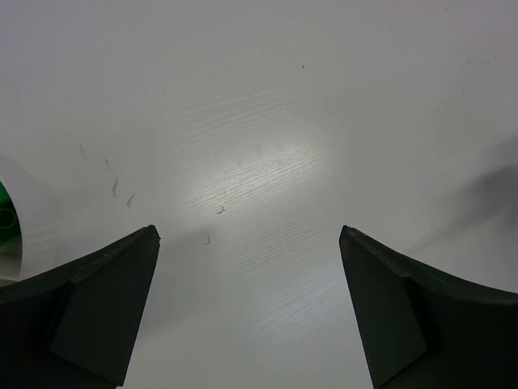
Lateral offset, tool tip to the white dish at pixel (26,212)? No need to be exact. Left 18 cm
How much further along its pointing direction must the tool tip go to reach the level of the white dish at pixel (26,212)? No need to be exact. 7 cm
